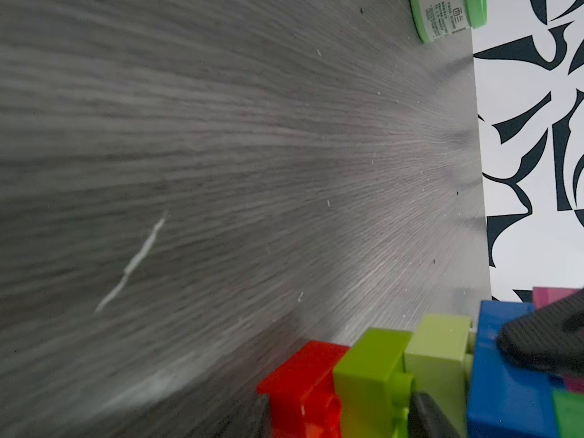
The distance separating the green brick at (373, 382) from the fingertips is 2.1 cm.
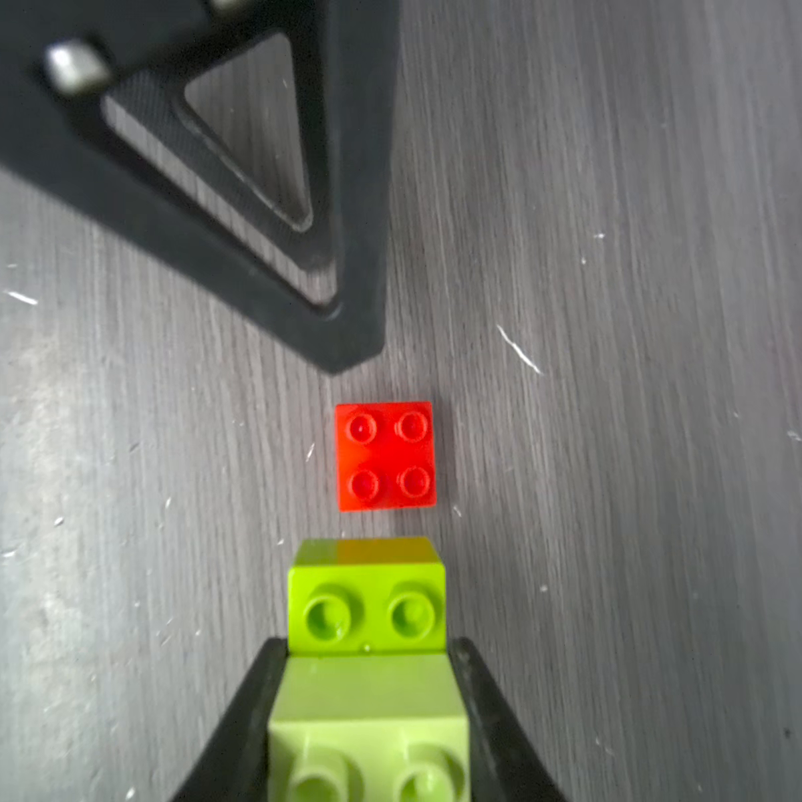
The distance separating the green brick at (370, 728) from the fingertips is 2.4 cm.
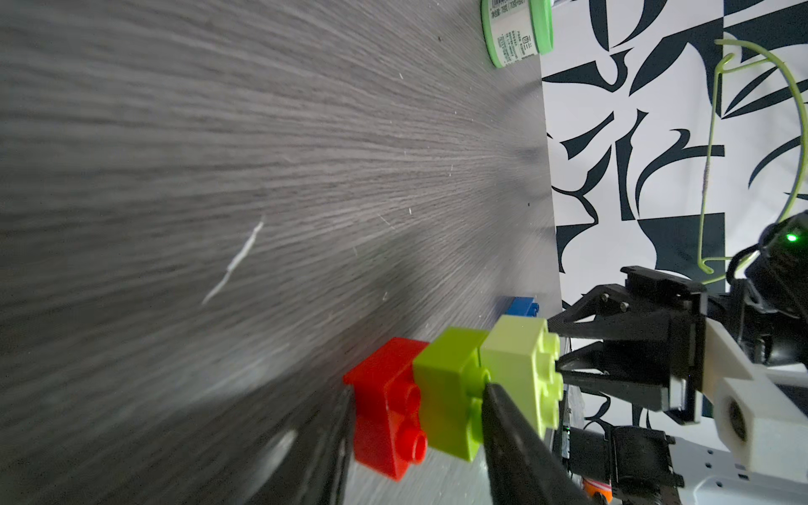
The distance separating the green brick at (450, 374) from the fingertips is 2.1 cm.
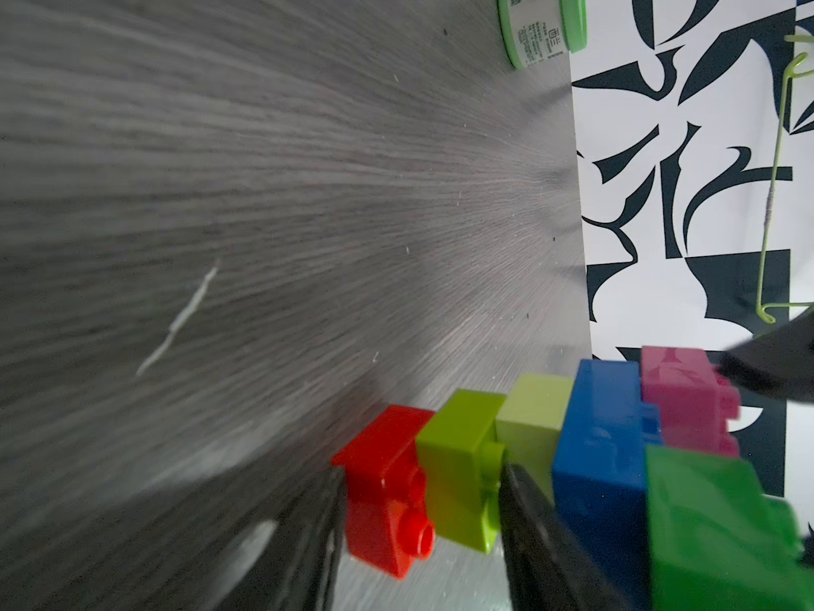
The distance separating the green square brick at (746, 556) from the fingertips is 6.9 cm.
